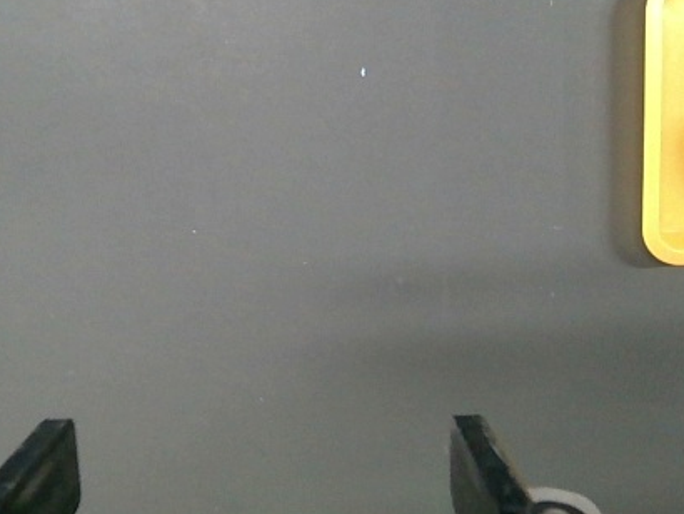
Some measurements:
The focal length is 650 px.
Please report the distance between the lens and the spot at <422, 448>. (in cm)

67.5 centimeters

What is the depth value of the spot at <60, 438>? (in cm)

14.0 centimeters

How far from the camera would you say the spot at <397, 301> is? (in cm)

63.7 centimeters

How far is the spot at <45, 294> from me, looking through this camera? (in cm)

62.8 centimeters

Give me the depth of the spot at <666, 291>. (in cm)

64.0 centimeters

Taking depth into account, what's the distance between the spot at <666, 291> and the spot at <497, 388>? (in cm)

18.6 centimeters

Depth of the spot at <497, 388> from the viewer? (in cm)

66.1 centimeters

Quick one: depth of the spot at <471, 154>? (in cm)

60.4 centimeters

